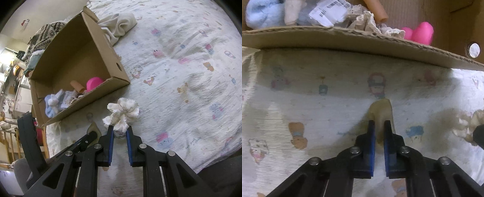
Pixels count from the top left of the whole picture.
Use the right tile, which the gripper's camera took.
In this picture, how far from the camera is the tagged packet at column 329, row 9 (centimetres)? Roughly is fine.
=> About 11 cm.
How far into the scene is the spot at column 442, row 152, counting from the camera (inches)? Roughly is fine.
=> It's about 5 in away.
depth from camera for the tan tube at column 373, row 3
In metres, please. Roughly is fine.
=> Somewhere near 0.12 m.
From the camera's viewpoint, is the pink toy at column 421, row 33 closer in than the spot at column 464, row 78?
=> Yep.
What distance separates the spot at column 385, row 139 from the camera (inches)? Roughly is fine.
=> Roughly 4 in.
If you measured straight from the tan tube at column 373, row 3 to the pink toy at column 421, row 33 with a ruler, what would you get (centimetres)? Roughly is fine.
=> About 6 cm.
